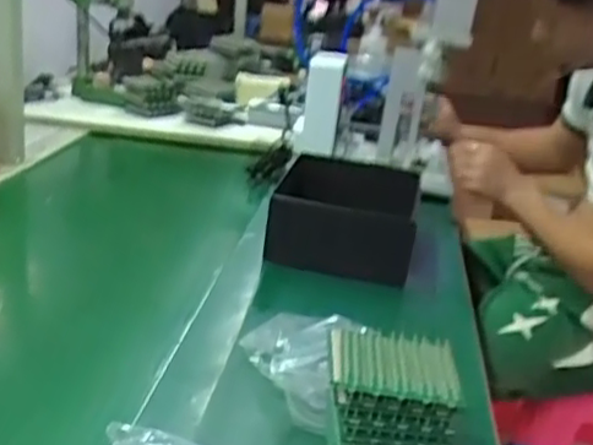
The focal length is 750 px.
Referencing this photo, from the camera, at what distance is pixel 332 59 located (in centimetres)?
134.7

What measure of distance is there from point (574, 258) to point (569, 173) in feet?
1.50

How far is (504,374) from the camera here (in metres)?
1.33

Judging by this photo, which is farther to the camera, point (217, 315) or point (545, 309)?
point (545, 309)

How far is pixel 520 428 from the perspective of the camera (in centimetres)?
142.2

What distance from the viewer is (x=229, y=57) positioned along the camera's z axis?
5.999 ft

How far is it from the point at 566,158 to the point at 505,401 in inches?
22.89

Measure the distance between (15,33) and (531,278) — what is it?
40.11 inches

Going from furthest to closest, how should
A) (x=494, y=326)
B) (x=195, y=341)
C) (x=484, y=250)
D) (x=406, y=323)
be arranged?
(x=484, y=250)
(x=494, y=326)
(x=406, y=323)
(x=195, y=341)

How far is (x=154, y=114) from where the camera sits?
62.15 inches

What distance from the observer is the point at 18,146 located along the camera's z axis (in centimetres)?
122.2

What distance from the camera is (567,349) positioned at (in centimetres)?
132.0

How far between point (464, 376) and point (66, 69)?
129.8 centimetres

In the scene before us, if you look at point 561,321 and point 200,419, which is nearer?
point 200,419

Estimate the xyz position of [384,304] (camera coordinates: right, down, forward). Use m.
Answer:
(0.113, 0.107, 0.990)

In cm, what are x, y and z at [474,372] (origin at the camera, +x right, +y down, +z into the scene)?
(23.0, 19.5, 99.6)

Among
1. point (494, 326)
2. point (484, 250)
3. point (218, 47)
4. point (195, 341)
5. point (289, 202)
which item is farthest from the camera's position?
point (218, 47)

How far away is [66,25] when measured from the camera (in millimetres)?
1730

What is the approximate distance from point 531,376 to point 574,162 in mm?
543

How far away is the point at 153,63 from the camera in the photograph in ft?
5.99

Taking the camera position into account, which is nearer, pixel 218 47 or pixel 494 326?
pixel 494 326

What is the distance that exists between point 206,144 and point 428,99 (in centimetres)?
45.1

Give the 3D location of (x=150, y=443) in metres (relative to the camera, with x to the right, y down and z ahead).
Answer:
(-0.101, 0.152, 0.509)
